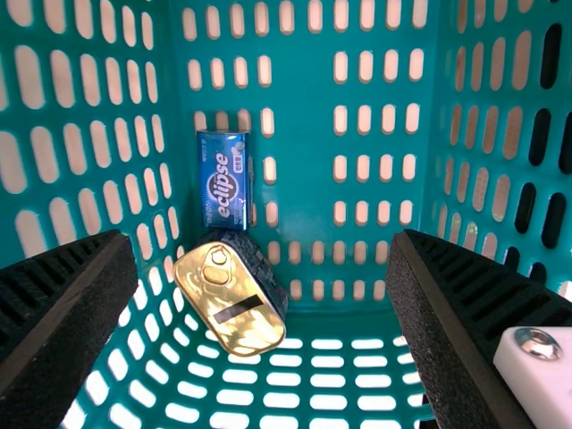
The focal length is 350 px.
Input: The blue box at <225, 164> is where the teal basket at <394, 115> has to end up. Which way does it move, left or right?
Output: left
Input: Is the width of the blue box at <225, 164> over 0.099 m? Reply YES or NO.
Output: NO
